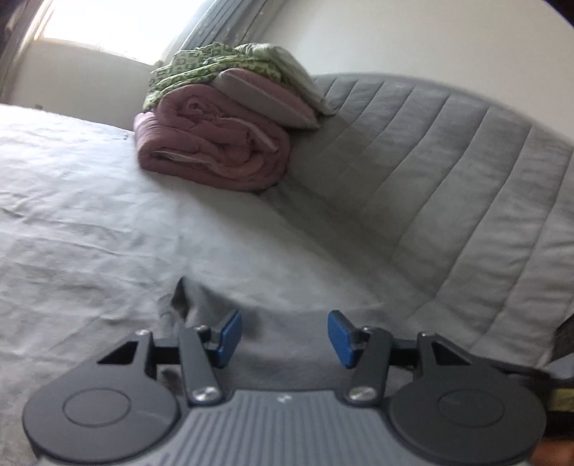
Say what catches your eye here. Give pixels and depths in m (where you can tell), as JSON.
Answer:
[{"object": "rolled pink duvet", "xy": [215, 151], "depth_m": 0.796}, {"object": "pale bed sheet", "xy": [90, 215], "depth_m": 0.344}, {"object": "grey garment", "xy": [283, 315]}, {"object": "grey quilted headboard", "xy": [448, 186], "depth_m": 0.537}]

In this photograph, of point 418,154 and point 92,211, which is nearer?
point 92,211

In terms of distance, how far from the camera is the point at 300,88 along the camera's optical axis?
32.60 inches

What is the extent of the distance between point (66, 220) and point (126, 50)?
2359mm

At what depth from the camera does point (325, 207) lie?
78.0 cm

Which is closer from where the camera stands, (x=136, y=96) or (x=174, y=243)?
(x=174, y=243)

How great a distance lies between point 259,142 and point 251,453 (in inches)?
35.87

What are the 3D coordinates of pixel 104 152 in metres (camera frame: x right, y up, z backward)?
(-0.551, 0.308, -0.647)

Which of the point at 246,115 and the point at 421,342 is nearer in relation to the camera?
the point at 421,342

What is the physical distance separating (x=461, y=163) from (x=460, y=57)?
0.50 metres

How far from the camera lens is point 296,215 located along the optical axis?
2.647 feet

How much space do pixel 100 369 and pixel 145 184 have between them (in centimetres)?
61.3

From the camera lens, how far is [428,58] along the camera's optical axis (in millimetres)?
694

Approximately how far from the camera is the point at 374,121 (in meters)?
0.78

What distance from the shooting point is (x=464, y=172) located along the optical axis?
524 millimetres

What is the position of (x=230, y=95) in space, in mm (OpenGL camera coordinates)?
(-170, 496, -733)

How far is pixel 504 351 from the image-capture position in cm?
35.0

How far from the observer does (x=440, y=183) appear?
0.55 m
